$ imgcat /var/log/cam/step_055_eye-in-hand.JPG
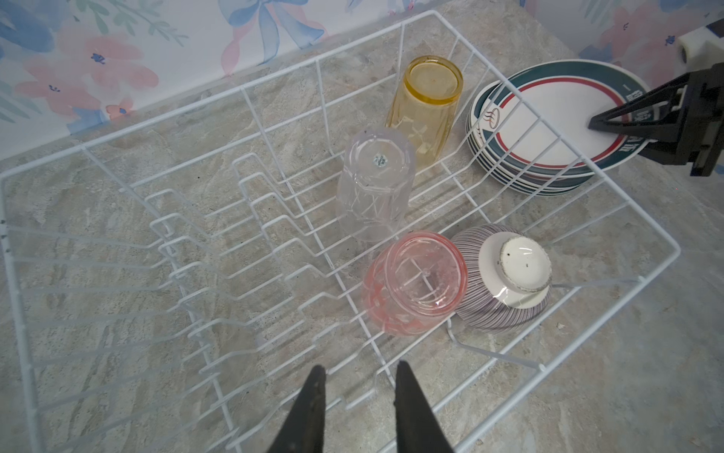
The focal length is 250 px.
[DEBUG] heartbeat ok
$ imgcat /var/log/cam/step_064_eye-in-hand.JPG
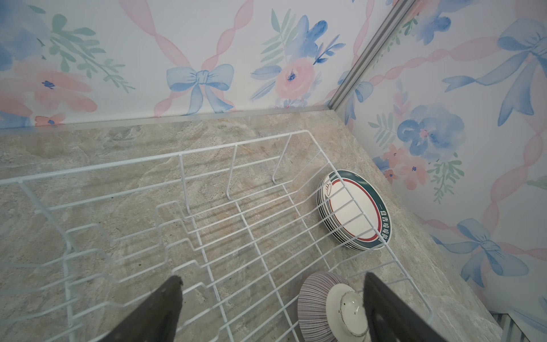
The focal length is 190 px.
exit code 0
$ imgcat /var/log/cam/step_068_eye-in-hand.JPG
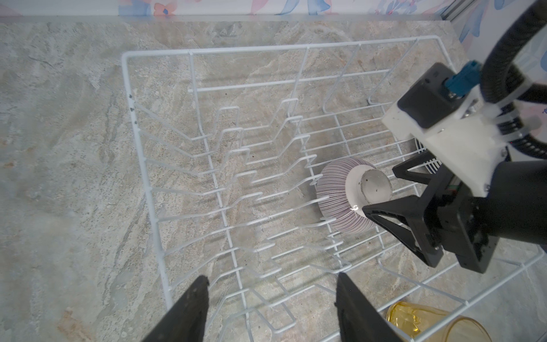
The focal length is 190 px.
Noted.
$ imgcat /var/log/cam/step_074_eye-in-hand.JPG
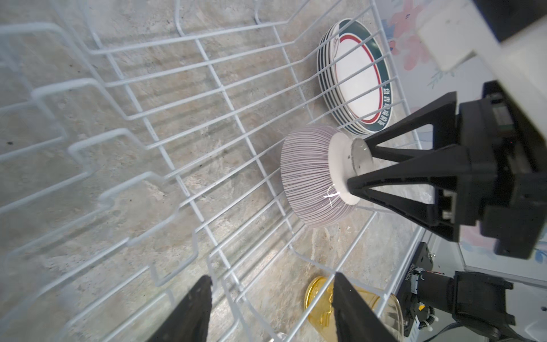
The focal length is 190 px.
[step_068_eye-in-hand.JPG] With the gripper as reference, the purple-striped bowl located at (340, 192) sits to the right.
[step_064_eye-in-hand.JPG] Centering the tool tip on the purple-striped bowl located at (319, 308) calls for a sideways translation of seven centimetres right.
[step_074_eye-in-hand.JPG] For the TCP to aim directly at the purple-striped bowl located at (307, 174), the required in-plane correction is four centimetres right and one centimetre up.
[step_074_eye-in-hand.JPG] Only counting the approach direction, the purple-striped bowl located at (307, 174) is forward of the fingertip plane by ten centimetres.
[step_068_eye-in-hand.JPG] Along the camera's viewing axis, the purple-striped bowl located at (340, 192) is twenty-six centimetres out.
